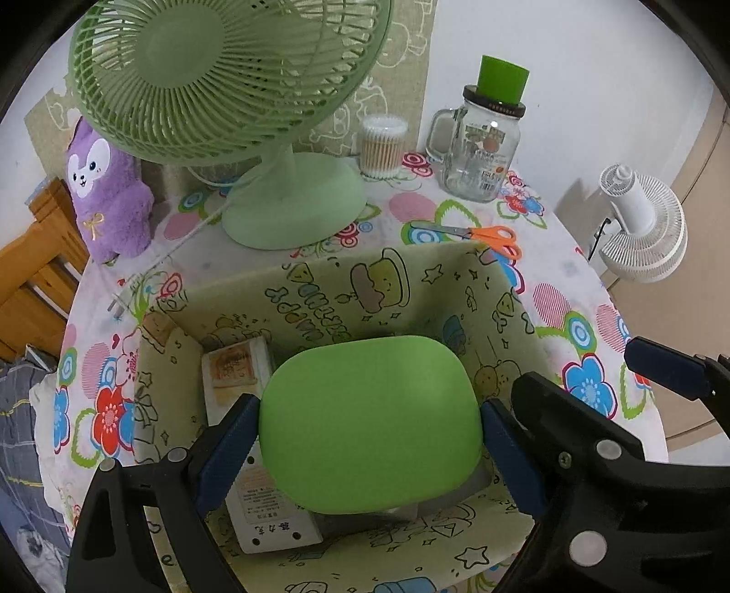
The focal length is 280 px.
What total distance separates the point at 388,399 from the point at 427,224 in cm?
23.4

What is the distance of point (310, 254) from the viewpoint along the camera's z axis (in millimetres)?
262

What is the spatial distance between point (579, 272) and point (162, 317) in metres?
0.41

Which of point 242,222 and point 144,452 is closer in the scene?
point 144,452

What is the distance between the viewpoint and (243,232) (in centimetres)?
26.6

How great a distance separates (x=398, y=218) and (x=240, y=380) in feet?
0.76

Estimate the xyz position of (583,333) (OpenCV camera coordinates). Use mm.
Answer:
(225, 15, 231)

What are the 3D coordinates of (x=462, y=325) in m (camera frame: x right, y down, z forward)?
(0.061, 0.004, 0.175)

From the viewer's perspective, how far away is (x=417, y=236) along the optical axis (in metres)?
0.28

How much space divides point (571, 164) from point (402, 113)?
17.49 inches

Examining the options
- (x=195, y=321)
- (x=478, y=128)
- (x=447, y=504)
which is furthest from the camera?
(x=478, y=128)

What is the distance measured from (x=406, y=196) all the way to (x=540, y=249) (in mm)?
175

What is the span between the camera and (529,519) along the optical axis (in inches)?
3.23

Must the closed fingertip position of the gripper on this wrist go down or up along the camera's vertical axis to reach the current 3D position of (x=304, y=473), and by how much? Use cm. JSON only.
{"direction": "down", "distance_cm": 2.3}

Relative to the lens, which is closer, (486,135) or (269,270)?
(269,270)

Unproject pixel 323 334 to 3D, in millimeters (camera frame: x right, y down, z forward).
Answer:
(-29, 9, 175)

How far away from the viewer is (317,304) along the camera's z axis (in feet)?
0.50

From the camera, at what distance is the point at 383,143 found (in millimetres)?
284

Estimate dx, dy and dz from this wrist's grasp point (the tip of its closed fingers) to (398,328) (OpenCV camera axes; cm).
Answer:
(2.1, -2.9, 6.1)

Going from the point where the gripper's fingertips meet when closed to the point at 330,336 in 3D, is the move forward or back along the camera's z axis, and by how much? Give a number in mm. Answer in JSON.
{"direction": "forward", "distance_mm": 49}

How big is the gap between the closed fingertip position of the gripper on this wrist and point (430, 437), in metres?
0.04

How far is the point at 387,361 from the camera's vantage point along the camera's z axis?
11.4 centimetres

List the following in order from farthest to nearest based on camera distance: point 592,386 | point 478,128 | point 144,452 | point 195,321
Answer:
point 478,128 → point 592,386 → point 195,321 → point 144,452

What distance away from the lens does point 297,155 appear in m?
0.32

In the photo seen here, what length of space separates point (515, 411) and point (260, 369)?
0.418ft

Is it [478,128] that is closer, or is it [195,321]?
[195,321]

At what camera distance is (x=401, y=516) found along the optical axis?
0.449ft
